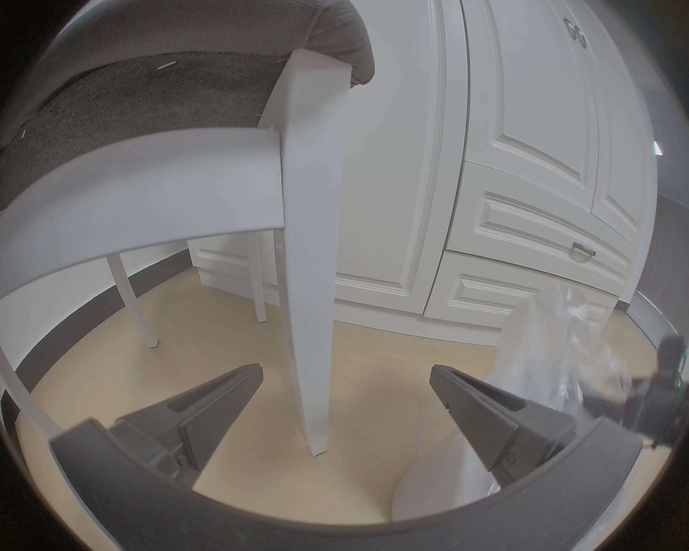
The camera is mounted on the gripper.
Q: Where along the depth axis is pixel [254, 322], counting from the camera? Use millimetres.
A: about 495 millimetres
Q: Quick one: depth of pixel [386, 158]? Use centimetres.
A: about 31.9 centimetres
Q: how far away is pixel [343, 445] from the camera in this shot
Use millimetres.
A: about 245 millimetres
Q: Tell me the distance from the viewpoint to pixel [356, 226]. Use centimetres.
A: about 39.3 centimetres
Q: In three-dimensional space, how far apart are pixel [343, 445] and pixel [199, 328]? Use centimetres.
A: about 47.4 centimetres
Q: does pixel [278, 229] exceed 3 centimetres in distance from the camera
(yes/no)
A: yes
